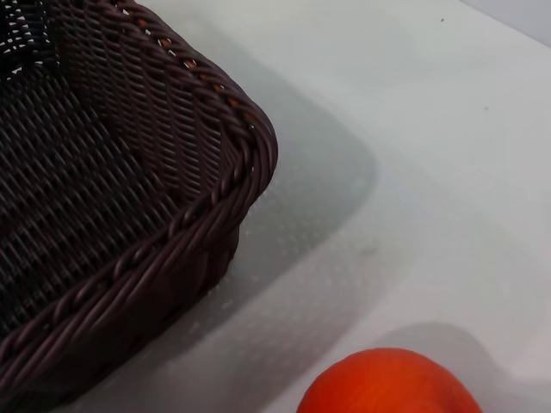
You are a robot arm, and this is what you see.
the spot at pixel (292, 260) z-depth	14.4 inches
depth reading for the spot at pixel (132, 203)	15.3 inches
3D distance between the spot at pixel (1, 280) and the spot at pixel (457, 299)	12.0 inches
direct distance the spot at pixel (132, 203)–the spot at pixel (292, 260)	5.0 inches
